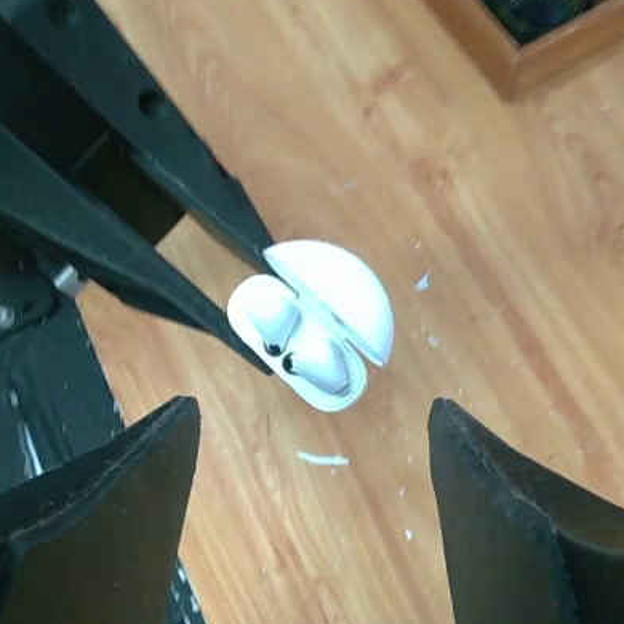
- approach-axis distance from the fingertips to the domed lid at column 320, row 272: 40 millimetres.
